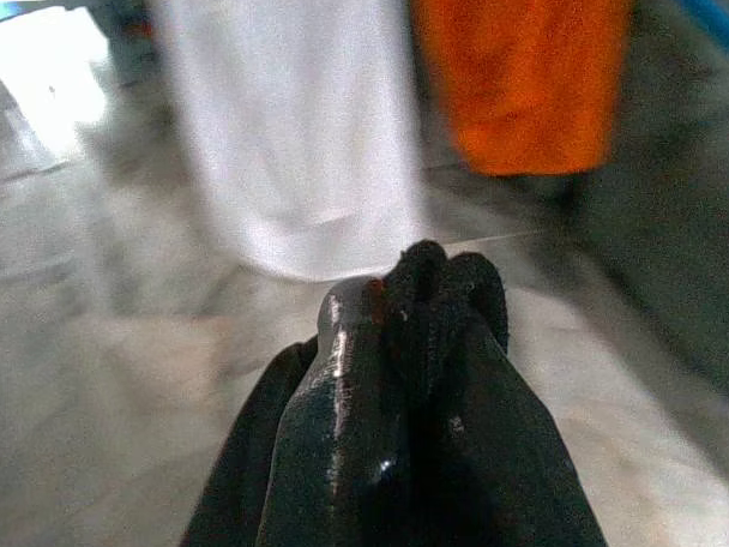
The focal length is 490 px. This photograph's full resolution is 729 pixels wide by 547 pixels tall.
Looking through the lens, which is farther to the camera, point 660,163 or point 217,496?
point 660,163

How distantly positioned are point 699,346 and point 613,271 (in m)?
0.213

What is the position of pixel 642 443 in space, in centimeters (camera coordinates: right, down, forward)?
(46.5, 28.4, 79.8)

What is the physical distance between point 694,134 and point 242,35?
718 mm

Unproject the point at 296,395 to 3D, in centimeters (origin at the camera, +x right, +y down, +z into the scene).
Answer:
(-0.9, 1.6, 6.5)

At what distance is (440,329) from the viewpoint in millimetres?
66

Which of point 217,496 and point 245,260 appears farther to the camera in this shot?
point 245,260

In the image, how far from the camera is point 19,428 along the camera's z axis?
2.616 ft

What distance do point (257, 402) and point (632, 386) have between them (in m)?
0.933

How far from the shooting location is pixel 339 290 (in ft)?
0.269

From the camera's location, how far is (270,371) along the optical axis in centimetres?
9.4

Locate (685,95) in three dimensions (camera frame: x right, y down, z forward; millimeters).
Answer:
(521, -289, 775)

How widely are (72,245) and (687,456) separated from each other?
1.203 metres

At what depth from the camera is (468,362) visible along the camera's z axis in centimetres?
6.5

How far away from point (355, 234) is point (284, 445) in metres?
0.769

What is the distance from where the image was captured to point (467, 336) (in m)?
0.068

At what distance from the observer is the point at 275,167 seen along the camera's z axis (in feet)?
2.567

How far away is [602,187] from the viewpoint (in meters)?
0.909

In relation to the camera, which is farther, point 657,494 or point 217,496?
point 657,494

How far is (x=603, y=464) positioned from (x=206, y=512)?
34.13 inches

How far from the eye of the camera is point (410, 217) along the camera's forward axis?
0.787 meters
